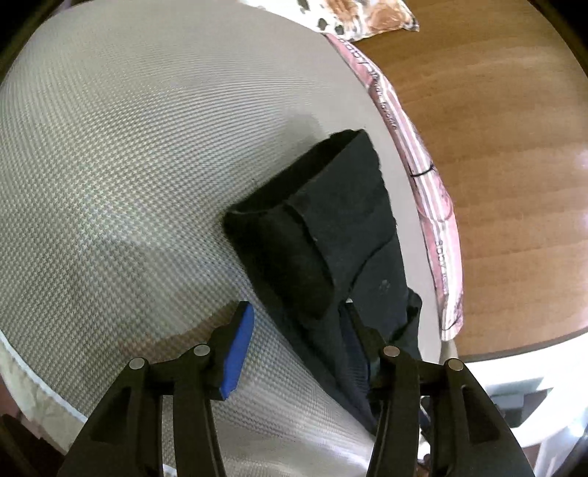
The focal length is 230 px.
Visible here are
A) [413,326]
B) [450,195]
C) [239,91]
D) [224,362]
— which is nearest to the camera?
[224,362]

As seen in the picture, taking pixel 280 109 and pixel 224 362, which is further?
pixel 280 109

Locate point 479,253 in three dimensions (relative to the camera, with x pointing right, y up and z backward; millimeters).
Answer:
(686, -21, -645)

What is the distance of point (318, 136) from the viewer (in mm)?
248

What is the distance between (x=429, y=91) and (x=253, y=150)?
0.652 m

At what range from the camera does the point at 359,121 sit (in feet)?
1.156

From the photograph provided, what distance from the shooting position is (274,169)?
0.608 feet

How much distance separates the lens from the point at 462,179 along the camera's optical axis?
1.855 ft

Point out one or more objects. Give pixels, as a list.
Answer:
- pants (331, 235)

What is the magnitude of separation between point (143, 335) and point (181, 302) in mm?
29

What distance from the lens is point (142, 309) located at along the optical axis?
9.2 cm

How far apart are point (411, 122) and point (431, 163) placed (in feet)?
0.391

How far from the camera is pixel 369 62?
1.233 ft

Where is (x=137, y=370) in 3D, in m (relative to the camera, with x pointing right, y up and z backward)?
(-0.060, -0.046, -0.061)

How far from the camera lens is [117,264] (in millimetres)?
86

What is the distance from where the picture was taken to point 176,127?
11.7cm

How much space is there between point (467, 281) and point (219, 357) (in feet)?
3.239

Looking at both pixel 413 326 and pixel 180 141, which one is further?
pixel 413 326
